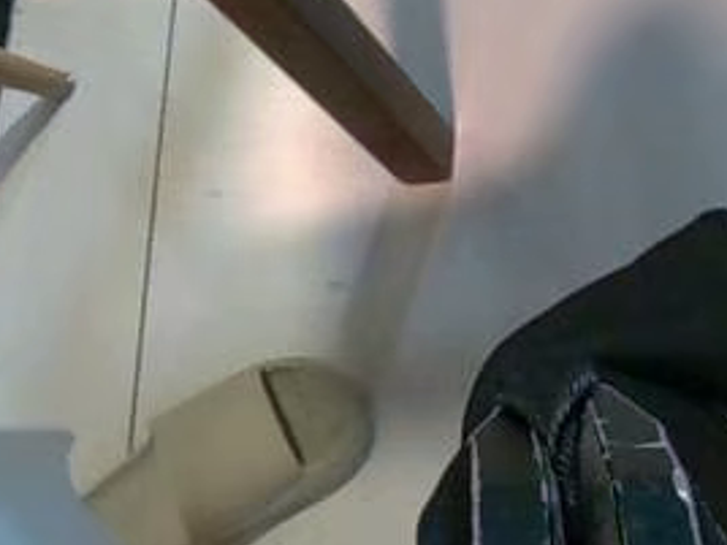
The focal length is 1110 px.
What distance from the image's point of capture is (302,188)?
856 mm

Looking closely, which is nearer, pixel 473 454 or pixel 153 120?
pixel 473 454

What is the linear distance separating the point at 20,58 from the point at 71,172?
0.10m

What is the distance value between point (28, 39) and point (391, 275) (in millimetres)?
442

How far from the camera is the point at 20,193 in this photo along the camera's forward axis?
0.97 meters

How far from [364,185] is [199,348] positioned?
0.18 m

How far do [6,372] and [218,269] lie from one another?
0.20 m

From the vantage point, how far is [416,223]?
0.80m

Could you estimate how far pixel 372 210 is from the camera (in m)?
0.82

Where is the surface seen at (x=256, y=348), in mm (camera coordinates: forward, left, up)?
(834, 79, -56)

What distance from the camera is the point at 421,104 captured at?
2.432 ft

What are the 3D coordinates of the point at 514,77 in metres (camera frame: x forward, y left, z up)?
(0.804, -0.110, 0.143)

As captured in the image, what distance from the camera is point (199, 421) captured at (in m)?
0.76

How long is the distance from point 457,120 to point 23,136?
0.40 m

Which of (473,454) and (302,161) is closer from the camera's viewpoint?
(473,454)

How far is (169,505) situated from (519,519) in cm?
69.6

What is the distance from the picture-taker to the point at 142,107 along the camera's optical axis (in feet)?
3.11

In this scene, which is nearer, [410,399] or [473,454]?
[473,454]

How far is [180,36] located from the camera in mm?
950

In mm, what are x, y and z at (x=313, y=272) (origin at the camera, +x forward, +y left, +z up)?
(831, 37, 0)

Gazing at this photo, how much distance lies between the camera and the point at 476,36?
0.83 m
